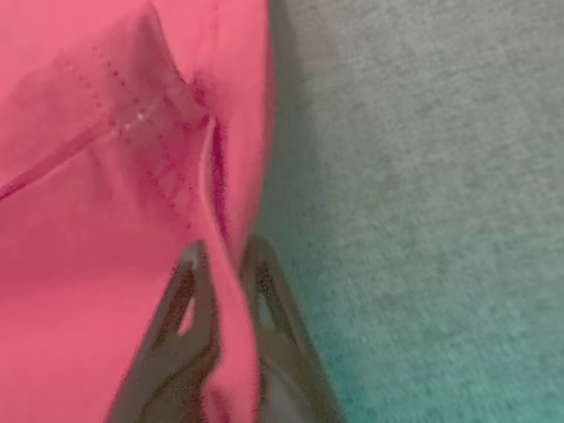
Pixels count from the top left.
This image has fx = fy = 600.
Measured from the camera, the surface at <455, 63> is 13 cm away.
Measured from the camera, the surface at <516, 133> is 12 cm away.
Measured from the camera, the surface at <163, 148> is 11 cm away.
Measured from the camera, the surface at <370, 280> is 12 cm away.
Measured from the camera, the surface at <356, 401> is 11 cm away.
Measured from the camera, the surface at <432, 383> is 11 cm away.
